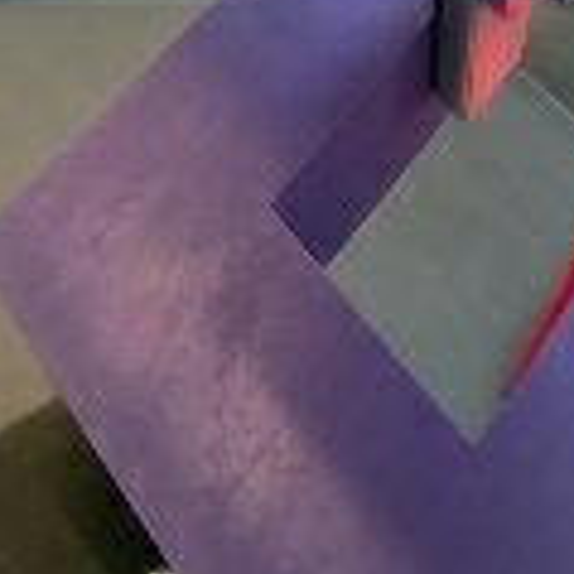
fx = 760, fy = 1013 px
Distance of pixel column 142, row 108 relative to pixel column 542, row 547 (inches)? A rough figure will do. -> 4 inches
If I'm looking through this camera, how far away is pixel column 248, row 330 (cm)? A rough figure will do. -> 16 centimeters
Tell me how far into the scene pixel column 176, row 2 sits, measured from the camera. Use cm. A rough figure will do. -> 36 centimeters
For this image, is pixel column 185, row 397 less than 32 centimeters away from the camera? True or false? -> true
